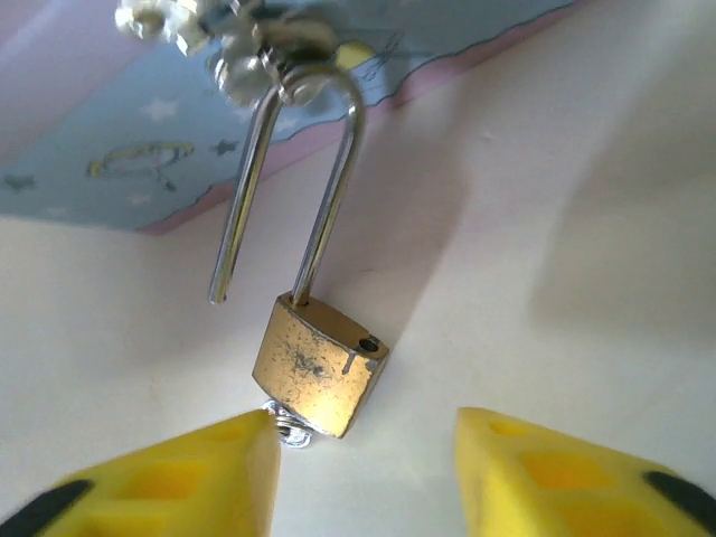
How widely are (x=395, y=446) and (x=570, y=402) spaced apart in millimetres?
44

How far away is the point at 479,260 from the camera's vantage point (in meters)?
0.108

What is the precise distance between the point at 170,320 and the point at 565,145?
12.7 cm

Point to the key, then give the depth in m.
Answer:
[289,432], 0.126 m

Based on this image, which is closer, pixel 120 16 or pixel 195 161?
pixel 120 16

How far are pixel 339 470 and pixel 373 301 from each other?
0.156 ft

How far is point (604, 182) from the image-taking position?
98 millimetres

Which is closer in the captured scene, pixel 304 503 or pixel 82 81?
pixel 82 81

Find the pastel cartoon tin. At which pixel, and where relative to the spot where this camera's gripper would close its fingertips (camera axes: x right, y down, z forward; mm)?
(123, 144), offset (-52, -61, -1)

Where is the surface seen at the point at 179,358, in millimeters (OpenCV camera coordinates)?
(-59, 30, 143)

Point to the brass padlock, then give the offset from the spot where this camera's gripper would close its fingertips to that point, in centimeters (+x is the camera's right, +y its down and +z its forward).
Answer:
(319, 375), offset (-1.1, -0.9, 1.3)

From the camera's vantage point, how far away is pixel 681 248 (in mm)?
92

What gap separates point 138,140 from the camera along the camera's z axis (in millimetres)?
93

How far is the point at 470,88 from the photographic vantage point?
0.110 meters

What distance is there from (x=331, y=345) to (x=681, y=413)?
2.99 inches

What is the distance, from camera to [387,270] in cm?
11.7

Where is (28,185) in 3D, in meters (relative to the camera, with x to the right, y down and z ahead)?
(-0.072, -0.018, 0.096)

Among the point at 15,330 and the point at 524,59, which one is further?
the point at 15,330

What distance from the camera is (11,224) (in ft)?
0.588

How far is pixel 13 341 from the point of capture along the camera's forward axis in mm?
177
